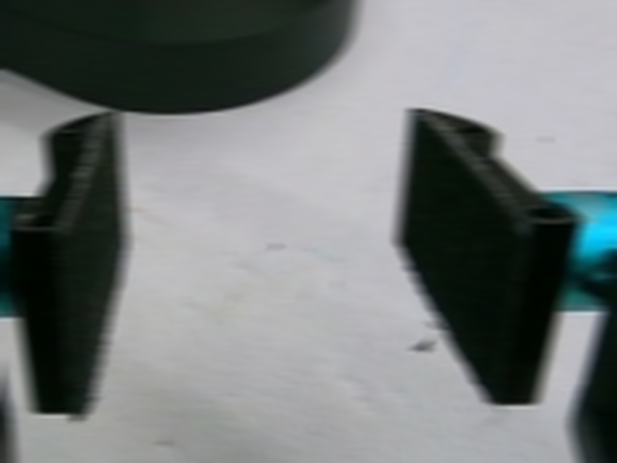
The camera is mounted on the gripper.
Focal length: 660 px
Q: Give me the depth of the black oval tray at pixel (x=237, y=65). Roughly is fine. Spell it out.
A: Twenty-two centimetres.
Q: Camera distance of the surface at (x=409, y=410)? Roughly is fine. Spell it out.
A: Sixteen centimetres.
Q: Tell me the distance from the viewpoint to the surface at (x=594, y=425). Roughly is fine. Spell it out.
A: Eight centimetres.
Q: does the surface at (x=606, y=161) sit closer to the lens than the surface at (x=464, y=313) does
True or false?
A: False.
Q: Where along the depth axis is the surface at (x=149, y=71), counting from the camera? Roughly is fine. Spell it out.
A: Twenty-one centimetres.
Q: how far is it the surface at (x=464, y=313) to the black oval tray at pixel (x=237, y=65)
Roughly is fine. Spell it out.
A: Fifteen centimetres.
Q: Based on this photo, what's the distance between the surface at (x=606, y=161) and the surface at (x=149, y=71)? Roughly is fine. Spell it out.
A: Sixteen centimetres.
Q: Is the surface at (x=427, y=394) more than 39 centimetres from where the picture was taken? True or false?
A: False.
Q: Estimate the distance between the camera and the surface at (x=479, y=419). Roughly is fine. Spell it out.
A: Seventeen centimetres.
